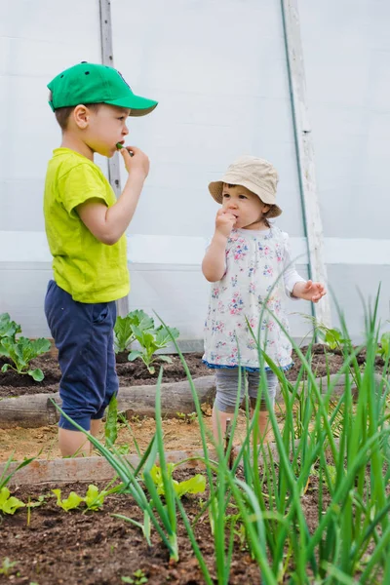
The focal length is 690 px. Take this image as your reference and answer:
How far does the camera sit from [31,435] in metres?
2.98

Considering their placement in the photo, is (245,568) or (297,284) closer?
(245,568)

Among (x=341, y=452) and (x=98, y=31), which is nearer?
(x=341, y=452)

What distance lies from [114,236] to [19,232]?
257 cm

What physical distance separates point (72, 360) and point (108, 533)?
3.37ft

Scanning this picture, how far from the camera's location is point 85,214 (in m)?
2.10

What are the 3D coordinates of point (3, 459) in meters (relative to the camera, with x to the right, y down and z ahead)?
(-0.72, 0.63, 2.57)

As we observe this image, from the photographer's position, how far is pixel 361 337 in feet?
17.8

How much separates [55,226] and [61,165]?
20 centimetres

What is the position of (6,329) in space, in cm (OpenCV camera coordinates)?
(-109, 21, 396)

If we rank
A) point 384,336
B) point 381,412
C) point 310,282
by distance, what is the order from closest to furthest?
point 381,412, point 310,282, point 384,336

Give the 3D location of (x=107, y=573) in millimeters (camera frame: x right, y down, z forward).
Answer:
(-127, 409, 998)

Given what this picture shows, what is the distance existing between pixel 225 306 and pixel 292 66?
3393mm

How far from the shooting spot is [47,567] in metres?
1.03

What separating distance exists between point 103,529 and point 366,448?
22.8 inches

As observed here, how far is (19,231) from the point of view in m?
4.48

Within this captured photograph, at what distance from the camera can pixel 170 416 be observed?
3.33 m

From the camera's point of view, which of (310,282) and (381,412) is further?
(310,282)

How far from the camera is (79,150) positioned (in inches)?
88.4

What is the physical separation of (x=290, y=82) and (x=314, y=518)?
4.52 m

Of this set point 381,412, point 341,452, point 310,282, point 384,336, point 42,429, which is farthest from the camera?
point 384,336

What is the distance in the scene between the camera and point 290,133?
5262 mm

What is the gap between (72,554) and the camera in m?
1.08
